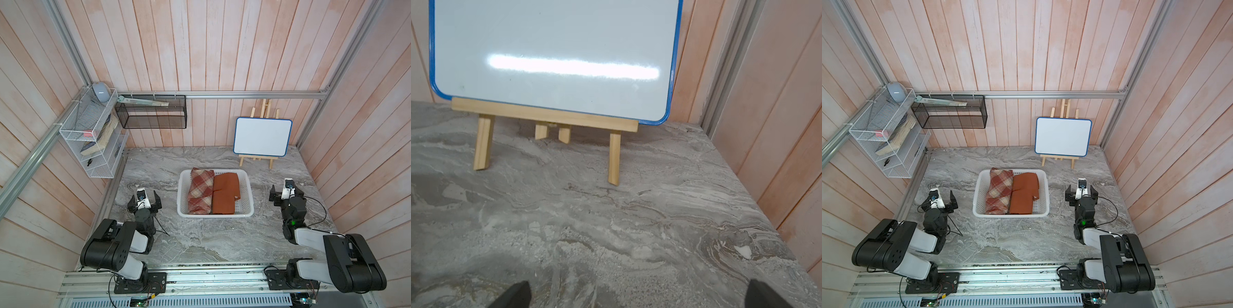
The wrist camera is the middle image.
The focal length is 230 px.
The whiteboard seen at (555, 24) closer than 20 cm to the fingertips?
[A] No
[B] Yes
[A]
